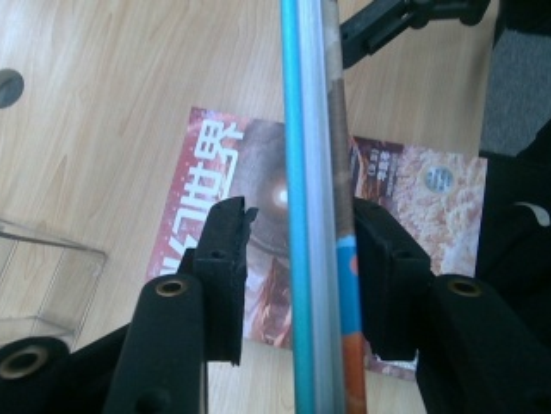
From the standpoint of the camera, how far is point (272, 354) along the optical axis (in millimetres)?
339

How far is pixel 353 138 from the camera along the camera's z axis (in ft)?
1.077

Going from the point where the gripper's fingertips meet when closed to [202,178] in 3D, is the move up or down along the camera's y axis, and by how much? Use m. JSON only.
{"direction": "up", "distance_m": 0.033}

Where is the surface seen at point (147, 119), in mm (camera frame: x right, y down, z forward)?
(-137, -93, 391)

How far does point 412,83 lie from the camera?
383mm

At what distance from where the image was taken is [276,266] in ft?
1.016

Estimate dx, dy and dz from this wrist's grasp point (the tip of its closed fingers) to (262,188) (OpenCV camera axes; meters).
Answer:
(-0.015, -0.023, 0.210)

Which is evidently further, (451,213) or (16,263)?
(16,263)

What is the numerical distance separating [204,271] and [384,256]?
3.7 centimetres

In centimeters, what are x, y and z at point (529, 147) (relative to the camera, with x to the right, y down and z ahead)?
(37.0, -8.7, 56.2)

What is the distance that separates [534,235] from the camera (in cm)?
41.6

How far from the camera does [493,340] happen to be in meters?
0.059

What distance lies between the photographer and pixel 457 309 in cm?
6.6

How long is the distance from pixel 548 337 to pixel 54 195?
0.498 metres

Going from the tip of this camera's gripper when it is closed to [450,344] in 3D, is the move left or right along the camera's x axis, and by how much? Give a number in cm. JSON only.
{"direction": "right", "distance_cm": 2.5}

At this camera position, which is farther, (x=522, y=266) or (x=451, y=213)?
(x=522, y=266)

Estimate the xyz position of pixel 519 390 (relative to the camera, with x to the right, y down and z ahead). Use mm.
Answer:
(31, 24, 50)

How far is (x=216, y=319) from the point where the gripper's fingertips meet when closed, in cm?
4.4

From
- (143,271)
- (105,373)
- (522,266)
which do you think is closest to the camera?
(105,373)

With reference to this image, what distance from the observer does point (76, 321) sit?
13.76 inches

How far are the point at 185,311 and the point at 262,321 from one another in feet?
0.819

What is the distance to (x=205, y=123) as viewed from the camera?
0.341 metres

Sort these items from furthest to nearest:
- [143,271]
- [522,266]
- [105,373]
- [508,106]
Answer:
[508,106] → [522,266] → [143,271] → [105,373]

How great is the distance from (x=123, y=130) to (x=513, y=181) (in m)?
0.474

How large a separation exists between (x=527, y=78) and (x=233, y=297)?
3.878 ft

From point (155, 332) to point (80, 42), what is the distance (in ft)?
1.515

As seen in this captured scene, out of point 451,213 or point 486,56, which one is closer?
point 451,213
